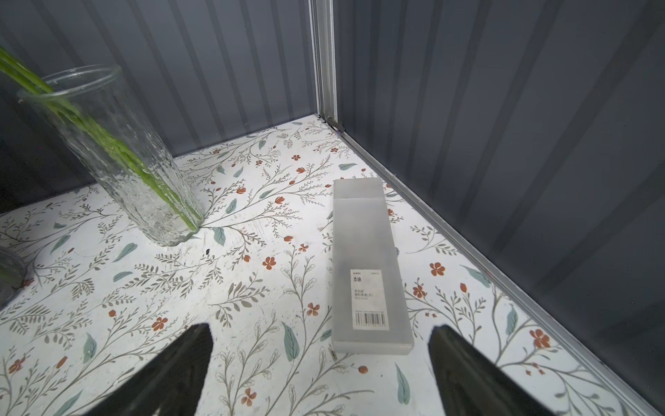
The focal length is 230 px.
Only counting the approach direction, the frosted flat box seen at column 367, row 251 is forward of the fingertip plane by 5.8 in.
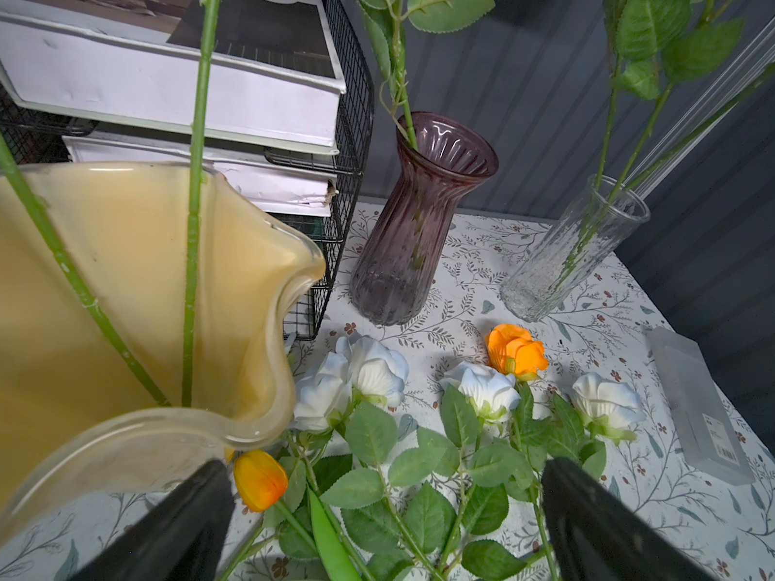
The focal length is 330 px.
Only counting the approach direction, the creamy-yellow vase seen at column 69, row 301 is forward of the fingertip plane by 2.9 in.
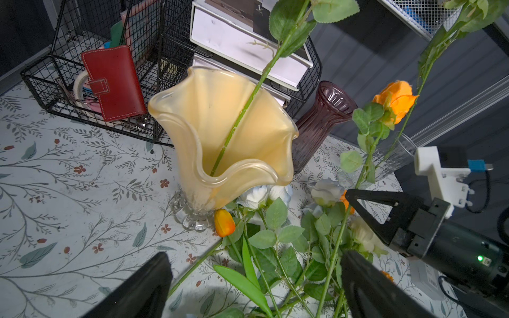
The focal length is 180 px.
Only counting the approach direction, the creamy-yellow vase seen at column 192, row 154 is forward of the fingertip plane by 2.5 in.
